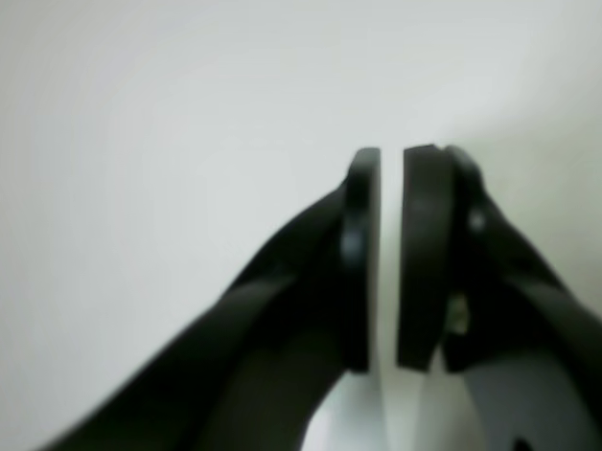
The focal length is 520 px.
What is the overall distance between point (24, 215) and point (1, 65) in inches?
2.12

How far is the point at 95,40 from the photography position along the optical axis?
0.637 feet

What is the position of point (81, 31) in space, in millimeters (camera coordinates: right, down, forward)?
(-72, -66, 196)

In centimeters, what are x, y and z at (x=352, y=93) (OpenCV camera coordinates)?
(1.7, -4.3, 17.1)

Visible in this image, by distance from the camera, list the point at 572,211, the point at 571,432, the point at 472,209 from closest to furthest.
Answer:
the point at 571,432, the point at 472,209, the point at 572,211

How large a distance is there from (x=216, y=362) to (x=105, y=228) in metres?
0.127

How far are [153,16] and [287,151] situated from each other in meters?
0.068

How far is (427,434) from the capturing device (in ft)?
0.493

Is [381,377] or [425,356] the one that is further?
[381,377]

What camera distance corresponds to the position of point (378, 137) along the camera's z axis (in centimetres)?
16.7

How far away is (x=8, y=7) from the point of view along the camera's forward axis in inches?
8.01

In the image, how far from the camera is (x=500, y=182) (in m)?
0.156

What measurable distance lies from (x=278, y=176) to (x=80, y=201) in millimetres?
65

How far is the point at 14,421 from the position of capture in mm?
179

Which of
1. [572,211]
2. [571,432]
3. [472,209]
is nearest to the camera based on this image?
[571,432]

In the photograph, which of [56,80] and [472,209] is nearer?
[472,209]

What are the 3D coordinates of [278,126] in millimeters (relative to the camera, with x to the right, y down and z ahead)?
(-6, -32, 175)

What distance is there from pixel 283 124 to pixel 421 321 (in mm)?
96

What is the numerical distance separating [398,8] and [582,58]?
6.4 cm

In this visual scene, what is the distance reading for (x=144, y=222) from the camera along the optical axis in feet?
0.591

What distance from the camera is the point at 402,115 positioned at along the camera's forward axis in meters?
0.166

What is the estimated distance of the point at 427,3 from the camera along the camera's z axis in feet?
0.557

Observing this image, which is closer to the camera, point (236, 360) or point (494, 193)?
point (236, 360)
